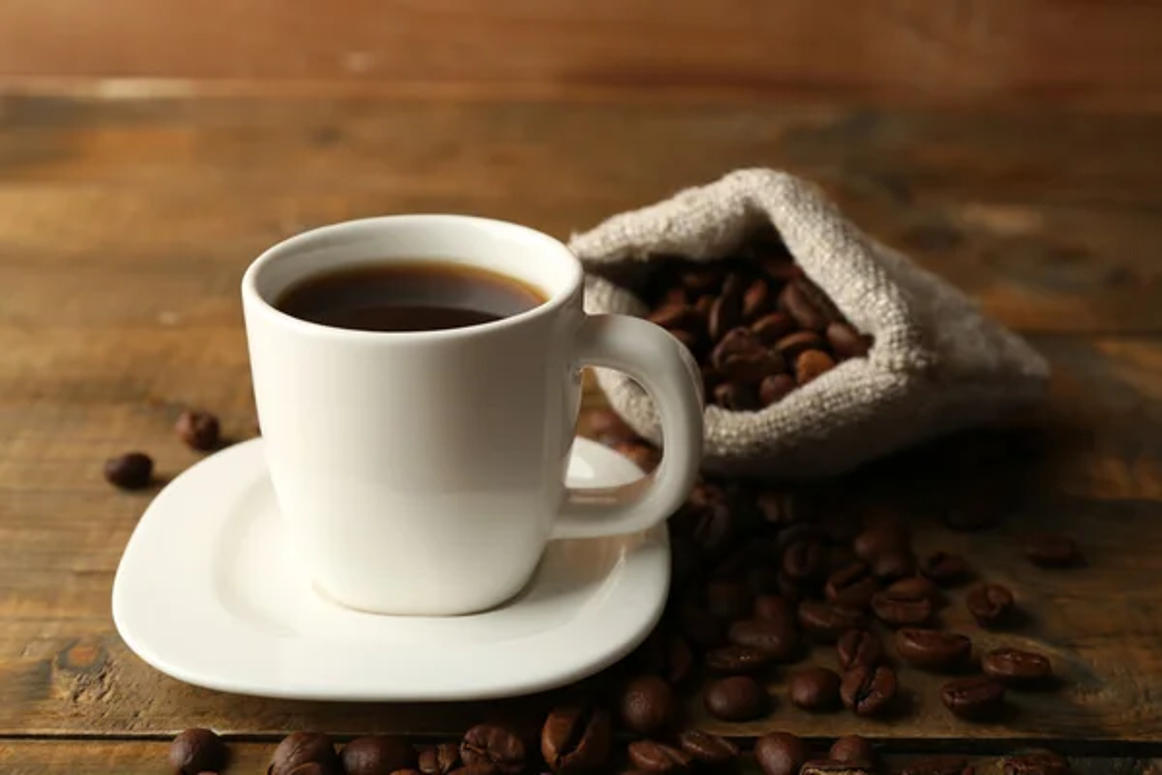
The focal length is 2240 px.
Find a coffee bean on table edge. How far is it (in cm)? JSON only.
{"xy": [1017, 667], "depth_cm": 39.9}
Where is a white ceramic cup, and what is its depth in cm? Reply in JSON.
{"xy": [448, 421], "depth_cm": 37.8}
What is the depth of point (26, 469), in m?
0.472
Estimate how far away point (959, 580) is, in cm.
43.3
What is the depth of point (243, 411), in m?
0.503
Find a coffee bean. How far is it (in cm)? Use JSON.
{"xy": [934, 648], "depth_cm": 40.2}
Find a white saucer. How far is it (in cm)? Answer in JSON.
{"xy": [334, 651], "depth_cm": 38.1}
